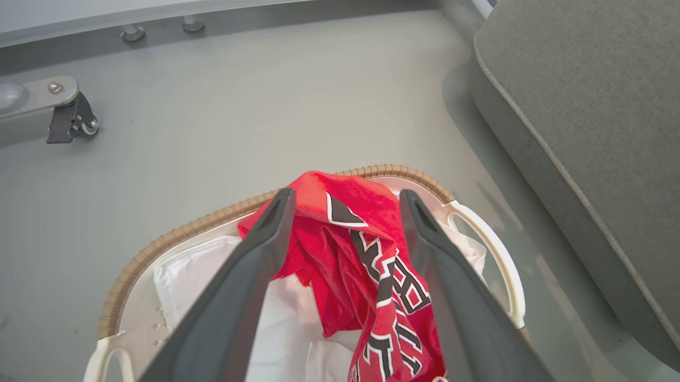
Of the spot at pixel (347, 162) and the white liner at (186, 275), the more distant from the viewpoint is the spot at pixel (347, 162).
Depth-wise, of the spot at pixel (249, 100) and the spot at pixel (322, 335), the nearer is the spot at pixel (322, 335).
The camera is separated from the spot at pixel (58, 246) by 30.3 cm.
From the look of it, the spot at pixel (108, 351) is 15.6 cm from the camera.
From the look of it, the spot at pixel (499, 245) is 20.8 cm from the camera.
The spot at pixel (440, 91) has a depth from the camera of 50.9 cm.
